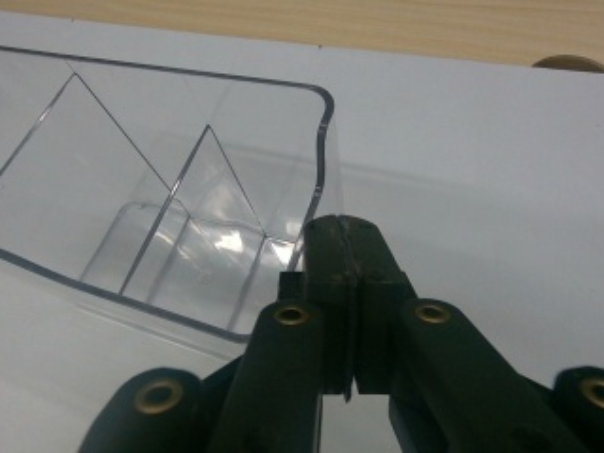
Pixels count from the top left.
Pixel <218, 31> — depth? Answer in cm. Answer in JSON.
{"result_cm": 30.6}
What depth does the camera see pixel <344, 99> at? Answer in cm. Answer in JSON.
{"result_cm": 23.1}
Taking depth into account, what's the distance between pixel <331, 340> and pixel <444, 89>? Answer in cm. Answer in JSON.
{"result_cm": 18.8}
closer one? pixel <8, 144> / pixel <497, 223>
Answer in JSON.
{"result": "pixel <497, 223>"}
